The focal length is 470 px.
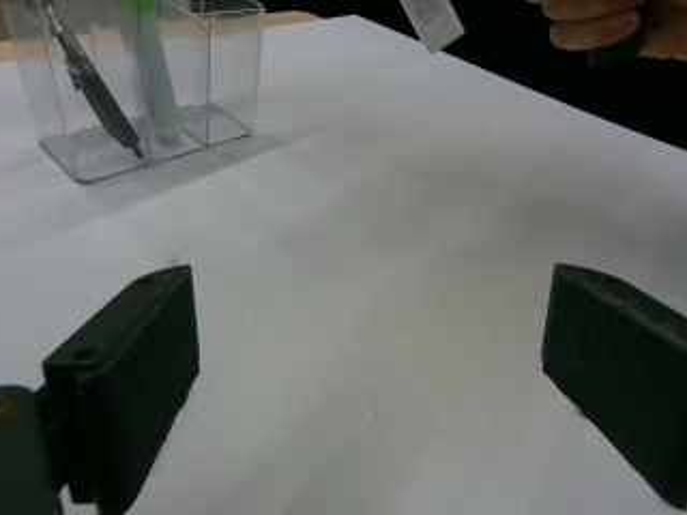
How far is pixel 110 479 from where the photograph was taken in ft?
0.220

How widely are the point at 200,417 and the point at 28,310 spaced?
0.290 ft

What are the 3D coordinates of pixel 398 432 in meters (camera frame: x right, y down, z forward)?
(0.021, 0.068, 0.182)

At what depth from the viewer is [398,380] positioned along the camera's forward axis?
200mm

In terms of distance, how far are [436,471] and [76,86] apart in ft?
0.775

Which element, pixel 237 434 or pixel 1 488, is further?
pixel 237 434

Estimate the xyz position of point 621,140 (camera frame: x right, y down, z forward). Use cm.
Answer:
(27.7, -11.7, 46.8)

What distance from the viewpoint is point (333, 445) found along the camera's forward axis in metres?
0.173

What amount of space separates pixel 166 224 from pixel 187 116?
0.076 metres

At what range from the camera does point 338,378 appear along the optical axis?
19.6 centimetres

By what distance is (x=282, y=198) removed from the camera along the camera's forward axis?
284 mm

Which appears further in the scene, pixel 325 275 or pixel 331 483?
pixel 325 275

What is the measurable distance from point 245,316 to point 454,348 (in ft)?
0.322

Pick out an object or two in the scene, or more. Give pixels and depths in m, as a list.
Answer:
- pen (93, 86): 0.228 m
- marker (155, 86): 0.253 m

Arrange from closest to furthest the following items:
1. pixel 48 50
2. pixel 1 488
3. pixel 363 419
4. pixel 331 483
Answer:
pixel 1 488, pixel 331 483, pixel 363 419, pixel 48 50

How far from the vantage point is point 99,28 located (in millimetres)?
215

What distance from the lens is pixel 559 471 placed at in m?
0.183

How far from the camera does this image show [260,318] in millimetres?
211
